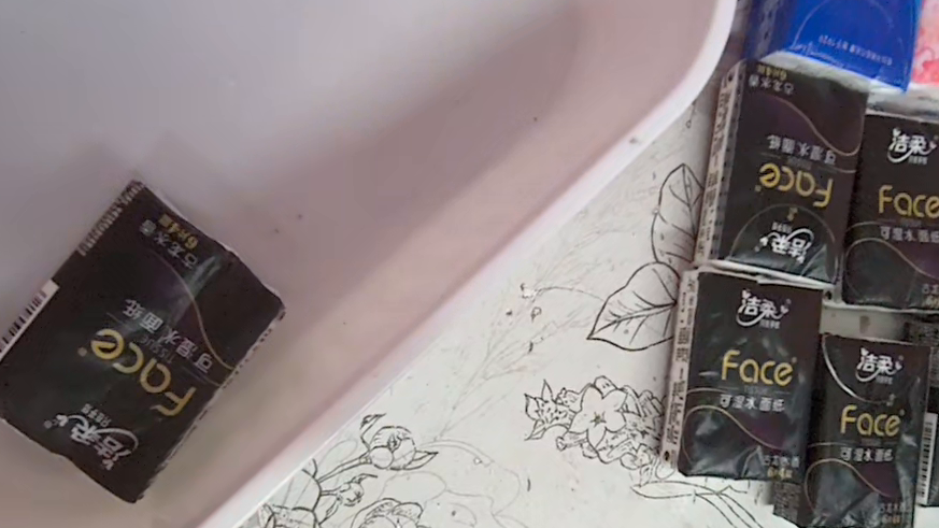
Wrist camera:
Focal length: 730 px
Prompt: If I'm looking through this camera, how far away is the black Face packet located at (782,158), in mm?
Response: Roughly 233 mm.

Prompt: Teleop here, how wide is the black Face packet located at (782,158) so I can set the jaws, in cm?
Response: It's about 4.7 cm across.

